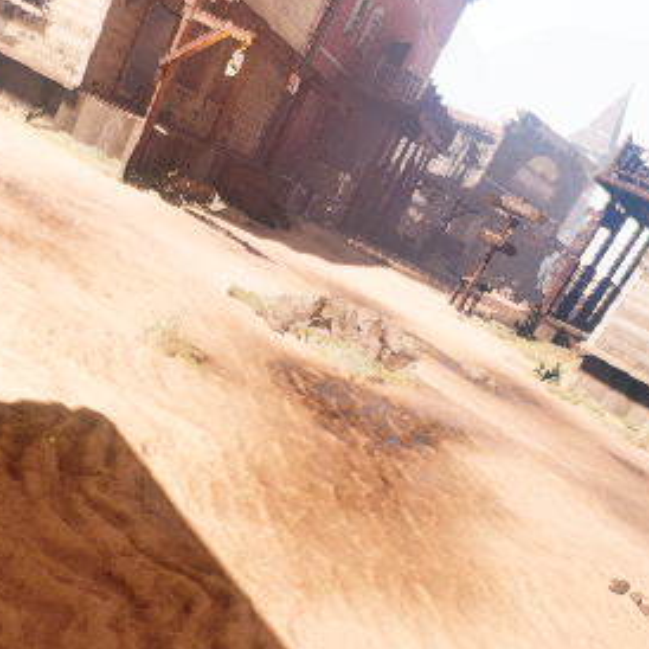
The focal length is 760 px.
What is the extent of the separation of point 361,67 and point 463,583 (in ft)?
84.8

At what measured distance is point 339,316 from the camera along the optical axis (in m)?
8.97

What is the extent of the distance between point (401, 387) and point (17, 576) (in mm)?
6419

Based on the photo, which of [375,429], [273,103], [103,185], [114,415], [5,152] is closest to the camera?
[114,415]

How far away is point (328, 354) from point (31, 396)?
4797mm

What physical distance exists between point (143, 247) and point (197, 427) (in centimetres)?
491

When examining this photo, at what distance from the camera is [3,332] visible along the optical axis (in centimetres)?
450

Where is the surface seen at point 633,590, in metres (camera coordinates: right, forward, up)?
(2.32, 5.98, -2.06)

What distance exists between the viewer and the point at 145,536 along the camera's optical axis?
10.7ft

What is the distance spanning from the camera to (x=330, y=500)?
4711 mm

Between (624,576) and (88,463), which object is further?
(624,576)

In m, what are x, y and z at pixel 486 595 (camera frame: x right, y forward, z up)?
(0.95, 4.59, -1.64)

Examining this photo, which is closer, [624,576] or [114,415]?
[114,415]

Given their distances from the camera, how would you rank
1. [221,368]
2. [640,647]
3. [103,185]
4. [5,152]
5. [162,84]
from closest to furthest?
[640,647] < [221,368] < [5,152] < [103,185] < [162,84]

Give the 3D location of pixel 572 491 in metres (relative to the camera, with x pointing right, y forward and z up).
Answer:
(2.49, 8.05, -1.75)

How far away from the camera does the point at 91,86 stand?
15254 mm

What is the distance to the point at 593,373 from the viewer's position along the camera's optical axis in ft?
56.6

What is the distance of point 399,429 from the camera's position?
6.99 meters

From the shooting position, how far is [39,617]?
8.11 ft

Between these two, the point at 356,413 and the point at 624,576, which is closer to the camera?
the point at 624,576

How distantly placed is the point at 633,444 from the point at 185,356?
10.5m

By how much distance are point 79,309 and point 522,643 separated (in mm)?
3835

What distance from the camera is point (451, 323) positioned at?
1794 centimetres
